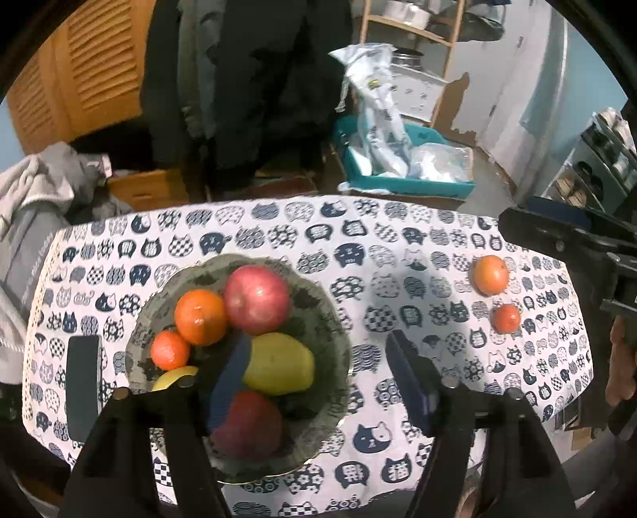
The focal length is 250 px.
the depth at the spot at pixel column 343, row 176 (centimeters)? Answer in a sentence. The spot at pixel column 343, row 176 has a depth from the camera of 51.4 cm.
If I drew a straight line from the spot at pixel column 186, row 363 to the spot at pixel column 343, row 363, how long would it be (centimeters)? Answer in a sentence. Between the spot at pixel column 186, row 363 and the spot at pixel column 343, row 363, the distance is 16.8 cm.
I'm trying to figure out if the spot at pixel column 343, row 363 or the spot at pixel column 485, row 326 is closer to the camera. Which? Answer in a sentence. Measured from the camera, the closer of the spot at pixel column 343, row 363 and the spot at pixel column 485, row 326 is the spot at pixel column 343, row 363.
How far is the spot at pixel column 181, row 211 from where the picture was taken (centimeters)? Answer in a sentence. The spot at pixel column 181, row 211 appears at a camera distance of 32.8 cm.
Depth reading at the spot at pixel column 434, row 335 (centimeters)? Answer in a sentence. From where the picture was taken, the spot at pixel column 434, row 335 is about 28.3 cm away.
